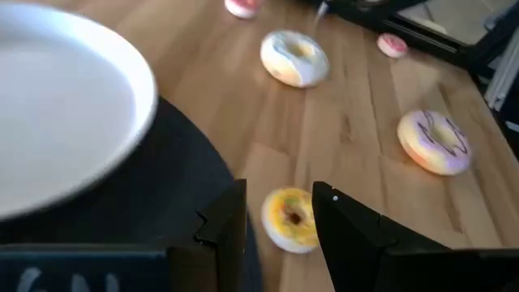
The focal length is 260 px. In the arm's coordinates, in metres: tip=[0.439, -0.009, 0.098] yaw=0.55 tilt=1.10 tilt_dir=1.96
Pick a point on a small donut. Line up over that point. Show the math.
Small donut: pixel (287, 212)
Where the gripper would land: (236, 265)
Gap right in the picture ≈ 0.032 m
Gap up in the picture ≈ 0.035 m
Picture right, in the arm's axes = (cos(yaw), sin(yaw)) = (cos(0.55), sin(0.55)) = (0.853, 0.523)
Picture up, in the arm's axes = (-sin(yaw), cos(yaw)) = (-0.523, 0.853)
Move = gap right × picture right + gap up × picture up = 0.032 × (0.853, 0.523) + 0.035 × (-0.523, 0.853) = (0.009, 0.047) m
New position = tip + move = (0.439, -0.009) + (0.009, 0.047) = (0.448, 0.038) m
Distance to move = √(0.009² + 0.047²) = 0.048 m
Lined up already (within 0.02 m)? 0.048 ≥ 0.02, so no
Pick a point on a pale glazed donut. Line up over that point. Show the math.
Pale glazed donut: pixel (433, 140)
Where the gripper would land: (236, 265)
Gap right in the picture ≈ 0.198 m
Gap up in the picture ≈ 0.134 m
Picture right, in the arm's axes = (cos(yaw), sin(yaw)) = (cos(0.55), sin(0.55)) = (0.853, 0.523)
Picture up, in the arm's axes = (-sin(yaw), cos(yaw)) = (-0.523, 0.853)
Move = gap right × picture right + gap up × picture up = 0.198 × (0.853, 0.523) + 0.134 × (-0.523, 0.853) = (0.099, 0.218) m
New position = tip + move = (0.439, -0.009) + (0.099, 0.218) = (0.538, 0.209) m
Distance to move = √(0.099² + 0.218²) = 0.239 m
Lined up already (within 0.02 m)? 0.239 ≥ 0.02, so no
